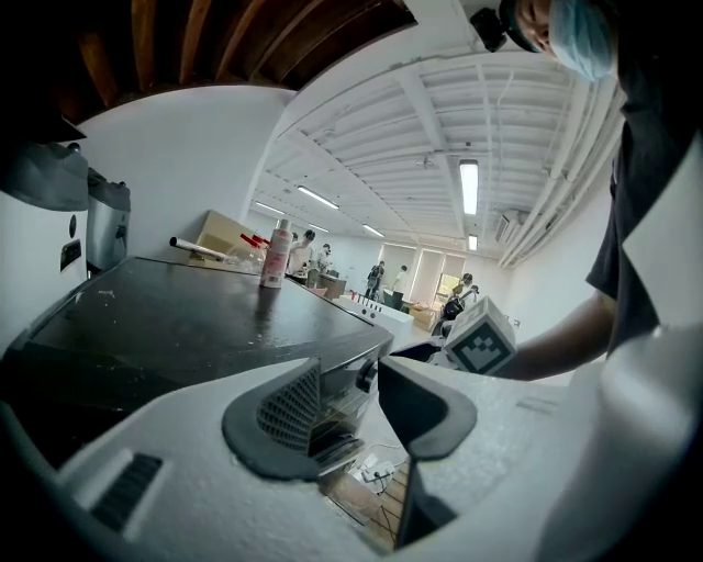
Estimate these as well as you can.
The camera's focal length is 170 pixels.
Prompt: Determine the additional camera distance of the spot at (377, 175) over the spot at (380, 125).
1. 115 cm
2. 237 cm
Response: 1.

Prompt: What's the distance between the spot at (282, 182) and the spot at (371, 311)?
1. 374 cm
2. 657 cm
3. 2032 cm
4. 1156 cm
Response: 1.

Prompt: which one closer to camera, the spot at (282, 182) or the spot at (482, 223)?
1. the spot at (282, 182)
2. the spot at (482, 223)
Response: 2.

